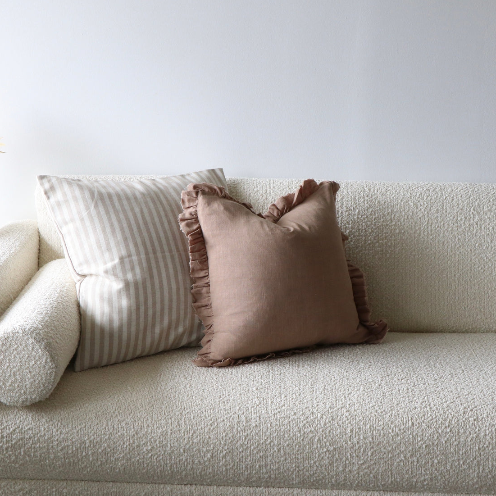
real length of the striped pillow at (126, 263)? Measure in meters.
About 0.45 m.
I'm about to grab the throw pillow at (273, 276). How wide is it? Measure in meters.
About 0.56 m.
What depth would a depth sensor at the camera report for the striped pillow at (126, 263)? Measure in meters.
About 2.08 m.
